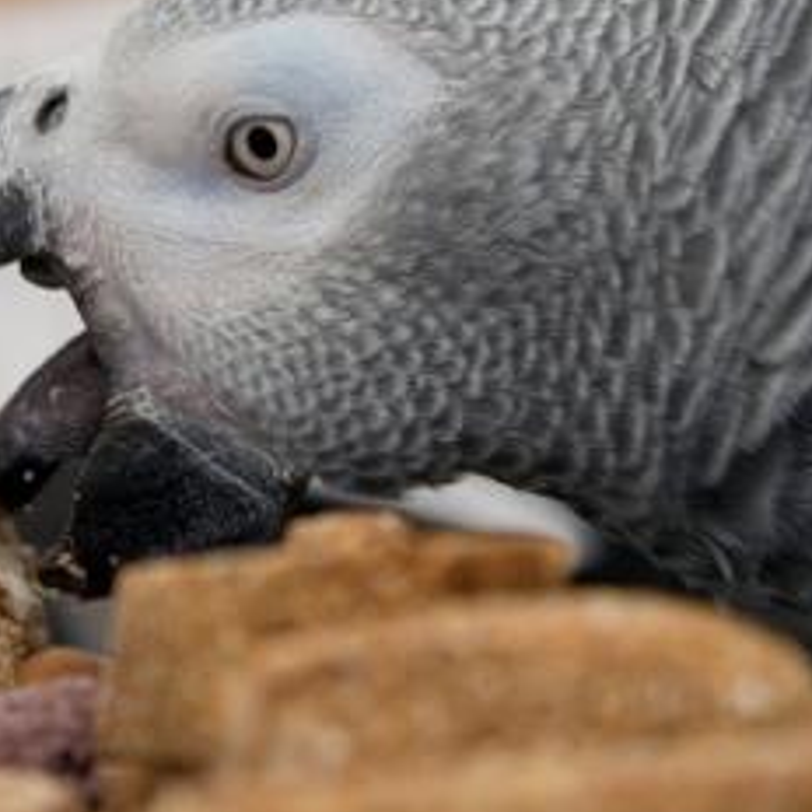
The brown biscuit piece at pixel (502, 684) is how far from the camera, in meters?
0.341 meters
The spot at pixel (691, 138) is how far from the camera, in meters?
0.455 meters
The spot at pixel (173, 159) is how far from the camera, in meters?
0.467 meters
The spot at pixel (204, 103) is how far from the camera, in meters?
0.463 meters
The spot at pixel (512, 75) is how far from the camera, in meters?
0.455 meters
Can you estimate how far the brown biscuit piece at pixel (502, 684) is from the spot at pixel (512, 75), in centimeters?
12.7 centimeters
